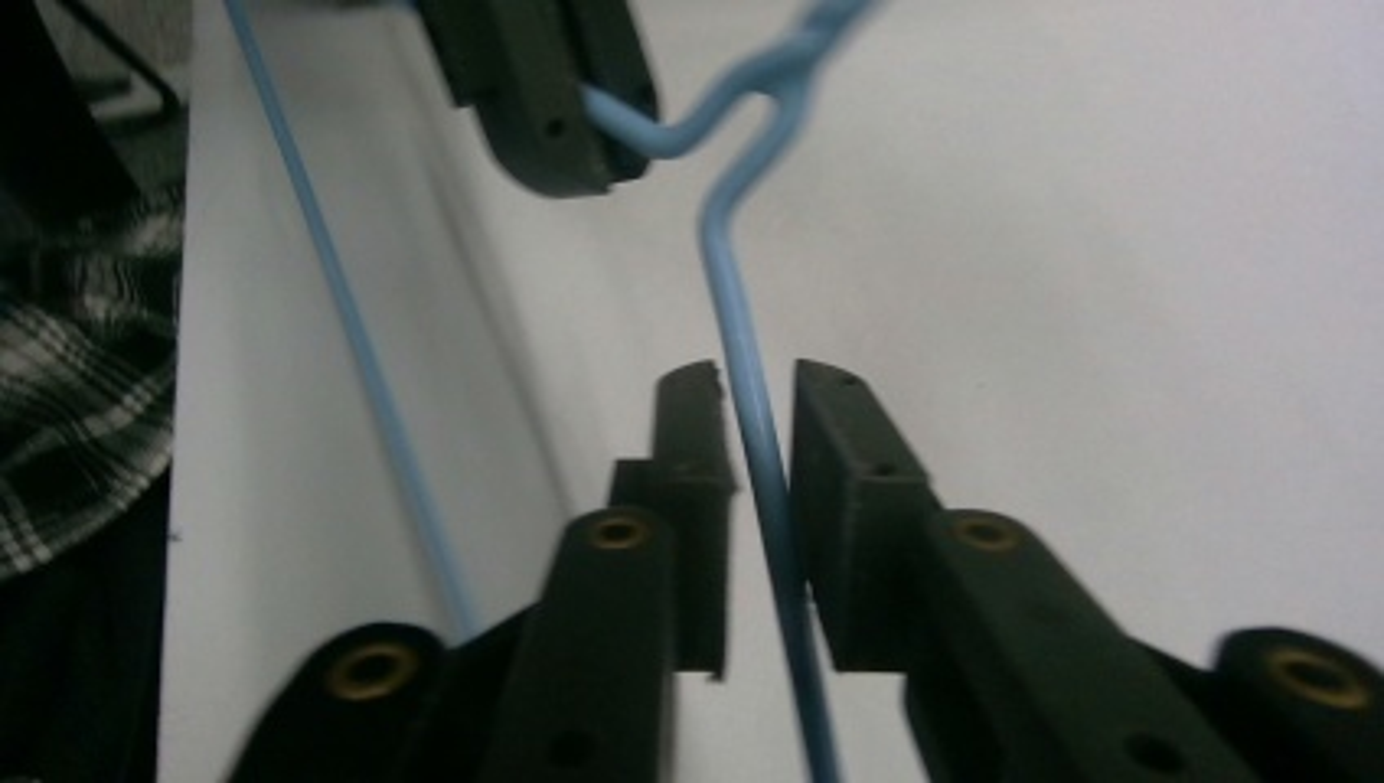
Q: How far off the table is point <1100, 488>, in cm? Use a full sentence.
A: Point <1100, 488> is 0.0 centimeters above the table.
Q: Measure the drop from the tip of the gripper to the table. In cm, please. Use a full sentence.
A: To bring its tips level with the table, the hand must descend 10.3 centimeters.
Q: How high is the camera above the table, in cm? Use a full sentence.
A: The camera is 20.9 centimeters above the table.
